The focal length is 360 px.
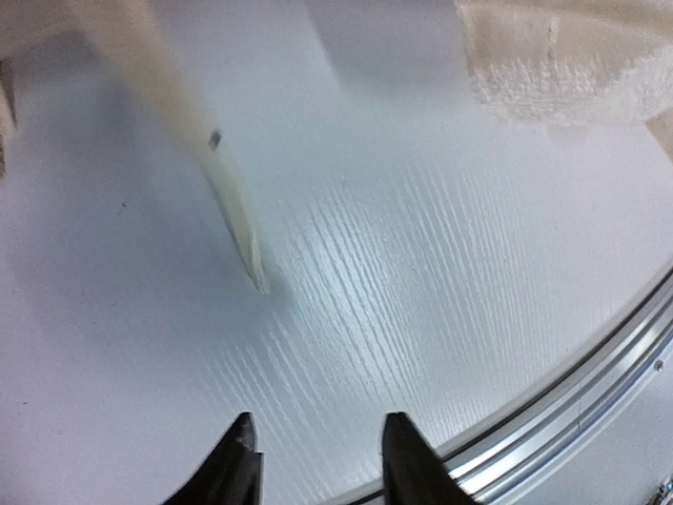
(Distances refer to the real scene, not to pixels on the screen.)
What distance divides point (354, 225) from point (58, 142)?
143mm

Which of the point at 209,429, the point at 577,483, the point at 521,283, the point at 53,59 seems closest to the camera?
the point at 53,59

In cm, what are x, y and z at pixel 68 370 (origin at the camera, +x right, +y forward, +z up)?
(-13.1, 14.2, -6.3)

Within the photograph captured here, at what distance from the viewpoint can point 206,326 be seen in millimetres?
154

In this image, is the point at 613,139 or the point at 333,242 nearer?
the point at 333,242

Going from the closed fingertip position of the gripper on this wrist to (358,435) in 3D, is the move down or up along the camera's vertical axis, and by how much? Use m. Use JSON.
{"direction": "down", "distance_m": 0.053}

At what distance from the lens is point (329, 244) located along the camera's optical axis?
6.28 inches

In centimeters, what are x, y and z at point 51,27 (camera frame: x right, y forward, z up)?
(-13.1, 11.3, 10.4)

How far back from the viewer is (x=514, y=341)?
7.66 inches

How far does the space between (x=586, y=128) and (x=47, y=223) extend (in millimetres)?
310

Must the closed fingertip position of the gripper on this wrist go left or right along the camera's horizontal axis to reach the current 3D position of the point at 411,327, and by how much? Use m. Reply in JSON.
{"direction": "right", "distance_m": 0.044}

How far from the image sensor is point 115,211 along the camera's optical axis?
5.39 inches

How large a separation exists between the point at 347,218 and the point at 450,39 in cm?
10.8

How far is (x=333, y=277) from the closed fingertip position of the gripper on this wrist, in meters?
0.08

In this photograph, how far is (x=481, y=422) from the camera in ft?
0.66

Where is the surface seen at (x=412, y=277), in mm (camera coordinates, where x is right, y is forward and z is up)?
(42, 171, -15)

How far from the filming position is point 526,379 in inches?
8.03

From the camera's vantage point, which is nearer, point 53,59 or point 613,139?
point 53,59

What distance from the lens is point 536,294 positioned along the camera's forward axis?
0.19 meters

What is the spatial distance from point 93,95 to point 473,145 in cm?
18.3

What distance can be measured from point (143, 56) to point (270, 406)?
17.6cm

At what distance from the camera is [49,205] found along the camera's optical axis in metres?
0.13

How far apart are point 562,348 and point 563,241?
7.9 cm

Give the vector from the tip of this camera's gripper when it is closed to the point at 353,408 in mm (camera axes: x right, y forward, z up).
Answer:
(15, 85, -33)

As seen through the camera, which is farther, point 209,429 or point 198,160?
point 209,429

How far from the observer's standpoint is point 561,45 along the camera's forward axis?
170mm

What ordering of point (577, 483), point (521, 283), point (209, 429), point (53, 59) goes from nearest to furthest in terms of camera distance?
point (53, 59), point (209, 429), point (521, 283), point (577, 483)
